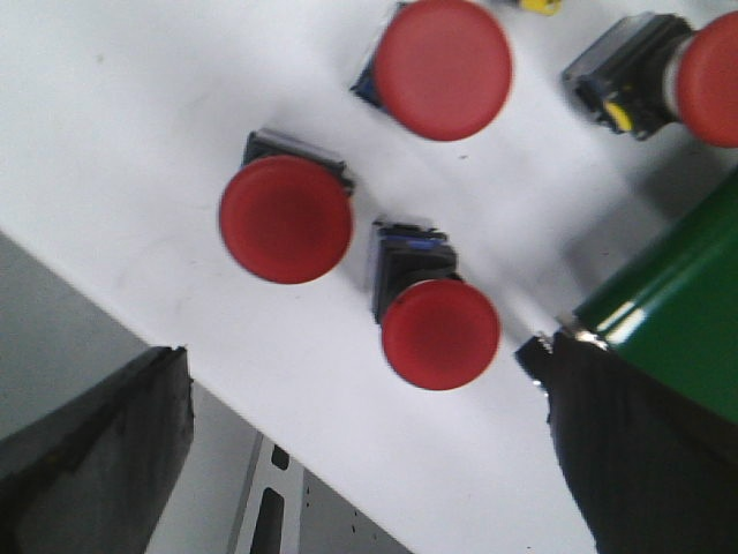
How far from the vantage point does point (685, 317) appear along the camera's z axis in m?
0.19

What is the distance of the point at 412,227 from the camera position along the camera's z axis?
236 mm

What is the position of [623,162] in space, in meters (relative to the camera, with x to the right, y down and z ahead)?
(0.109, -0.038, 0.244)

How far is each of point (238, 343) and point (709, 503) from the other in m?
0.21

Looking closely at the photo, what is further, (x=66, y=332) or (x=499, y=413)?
(x=66, y=332)

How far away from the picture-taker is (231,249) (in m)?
0.16

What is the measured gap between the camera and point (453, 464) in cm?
28.5

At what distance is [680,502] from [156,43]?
213 millimetres

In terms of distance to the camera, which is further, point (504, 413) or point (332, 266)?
point (504, 413)

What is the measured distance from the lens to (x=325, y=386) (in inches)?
10.38

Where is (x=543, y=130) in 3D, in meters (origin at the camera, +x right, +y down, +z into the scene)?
(0.072, -0.050, 0.237)

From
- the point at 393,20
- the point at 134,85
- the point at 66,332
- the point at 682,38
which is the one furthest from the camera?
the point at 66,332

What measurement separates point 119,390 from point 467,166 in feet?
0.59

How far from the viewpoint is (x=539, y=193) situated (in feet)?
0.80

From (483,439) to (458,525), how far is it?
2.09 inches

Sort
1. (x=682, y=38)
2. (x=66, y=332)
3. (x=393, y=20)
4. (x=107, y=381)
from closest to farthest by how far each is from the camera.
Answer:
1. (x=107, y=381)
2. (x=393, y=20)
3. (x=682, y=38)
4. (x=66, y=332)

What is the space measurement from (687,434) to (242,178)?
0.400ft

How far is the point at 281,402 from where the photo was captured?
10.38 inches

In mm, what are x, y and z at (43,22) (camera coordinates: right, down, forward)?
(-118, -83, 206)

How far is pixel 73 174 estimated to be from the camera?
223mm

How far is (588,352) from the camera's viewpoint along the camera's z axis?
10.0 centimetres

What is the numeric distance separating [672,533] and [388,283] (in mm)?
142

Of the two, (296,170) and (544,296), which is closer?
(296,170)
